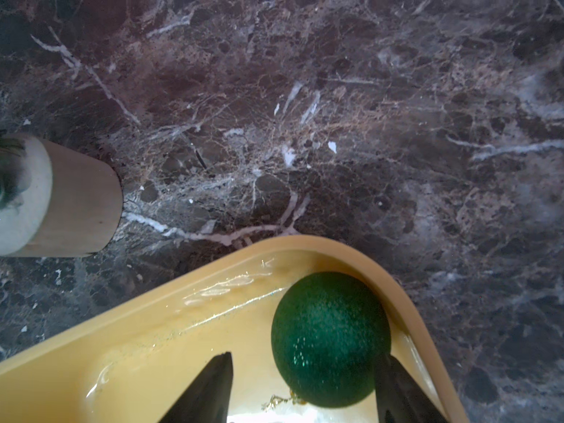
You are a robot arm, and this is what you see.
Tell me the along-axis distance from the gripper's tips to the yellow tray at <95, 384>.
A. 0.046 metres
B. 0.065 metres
A
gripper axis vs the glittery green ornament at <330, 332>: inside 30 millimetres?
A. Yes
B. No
A
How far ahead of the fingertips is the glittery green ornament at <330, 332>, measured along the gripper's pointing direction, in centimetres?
1.1 centimetres
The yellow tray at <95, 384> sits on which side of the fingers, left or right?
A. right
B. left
B
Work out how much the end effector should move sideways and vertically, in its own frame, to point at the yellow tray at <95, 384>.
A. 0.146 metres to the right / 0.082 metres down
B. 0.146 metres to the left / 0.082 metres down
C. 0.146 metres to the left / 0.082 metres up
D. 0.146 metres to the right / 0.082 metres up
B
